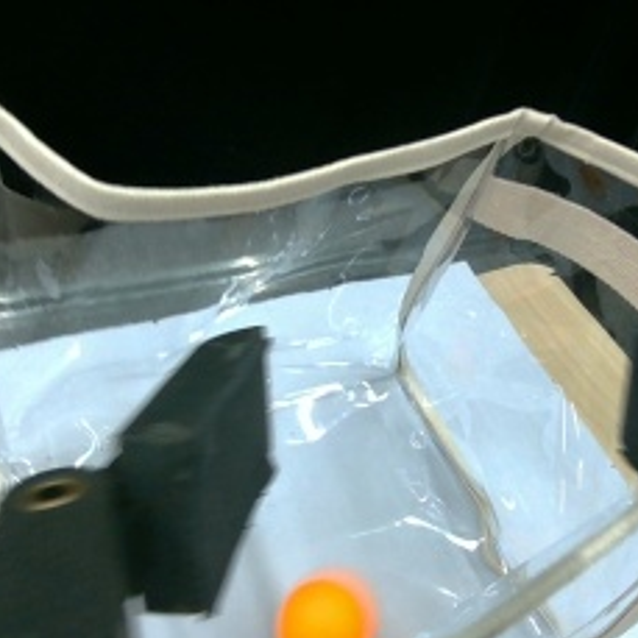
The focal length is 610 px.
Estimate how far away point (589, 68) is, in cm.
119.5
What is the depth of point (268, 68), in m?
1.016
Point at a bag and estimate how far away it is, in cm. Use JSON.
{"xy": [268, 190], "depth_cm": 18.1}
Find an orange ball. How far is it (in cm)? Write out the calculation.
Pixel: (324, 622)
Opposite edges: (277, 619), (374, 619)
Size in the image = 374 − 277 = 97 px
Physical size ≈ 4.7 cm
Distance = focal length × physical size ÷ size in the image = 610 × 4.7 ÷ 97 = 29.6 cm
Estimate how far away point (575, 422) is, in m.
0.410
